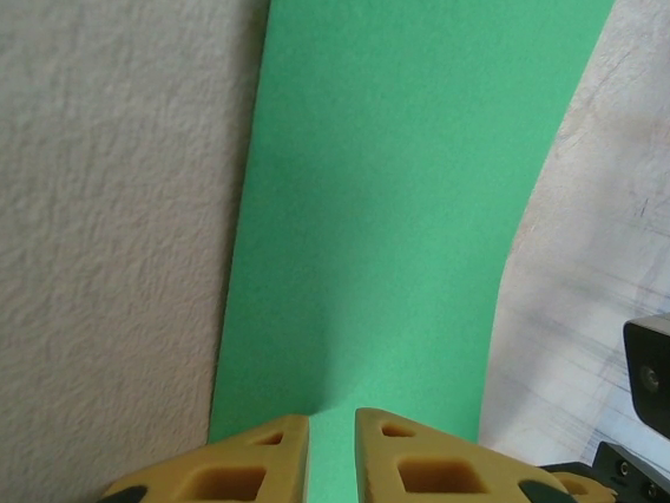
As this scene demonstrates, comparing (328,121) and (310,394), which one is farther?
(310,394)

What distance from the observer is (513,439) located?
0.831 feet

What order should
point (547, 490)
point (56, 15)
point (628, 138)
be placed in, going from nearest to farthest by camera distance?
point (56, 15) → point (547, 490) → point (628, 138)

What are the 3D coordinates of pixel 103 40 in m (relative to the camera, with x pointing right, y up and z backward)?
(-0.022, 0.020, -0.043)

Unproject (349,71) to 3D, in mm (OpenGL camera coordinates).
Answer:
(2, 26, -66)

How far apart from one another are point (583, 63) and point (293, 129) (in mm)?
94

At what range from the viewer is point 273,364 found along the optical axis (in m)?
0.078

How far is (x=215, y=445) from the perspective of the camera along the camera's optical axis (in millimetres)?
75

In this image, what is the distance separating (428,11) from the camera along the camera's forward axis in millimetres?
73

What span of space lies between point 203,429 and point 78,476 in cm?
1.9

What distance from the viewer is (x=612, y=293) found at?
11.46 inches

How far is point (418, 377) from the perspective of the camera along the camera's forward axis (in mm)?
120

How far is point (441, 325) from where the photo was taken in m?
0.119

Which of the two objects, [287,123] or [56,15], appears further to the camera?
[287,123]

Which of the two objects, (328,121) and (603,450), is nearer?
(328,121)

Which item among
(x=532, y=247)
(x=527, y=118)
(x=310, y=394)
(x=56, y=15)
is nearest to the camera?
(x=56, y=15)

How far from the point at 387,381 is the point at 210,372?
2.08 inches

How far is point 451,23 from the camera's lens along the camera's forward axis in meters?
0.077

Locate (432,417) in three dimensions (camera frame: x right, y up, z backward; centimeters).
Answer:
(3.0, -5.0, -13.9)

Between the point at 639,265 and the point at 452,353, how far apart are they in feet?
0.880

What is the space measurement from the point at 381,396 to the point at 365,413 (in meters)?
0.025

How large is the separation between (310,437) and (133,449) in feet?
0.133

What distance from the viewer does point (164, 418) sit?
0.066 metres
